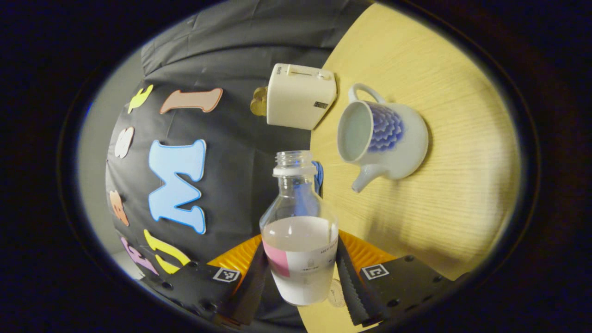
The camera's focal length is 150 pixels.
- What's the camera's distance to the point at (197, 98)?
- 435 millimeters
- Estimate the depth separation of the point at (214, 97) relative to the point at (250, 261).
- 362 millimeters
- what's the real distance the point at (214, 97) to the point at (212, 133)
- 180 millimeters
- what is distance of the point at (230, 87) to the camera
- 457 millimeters
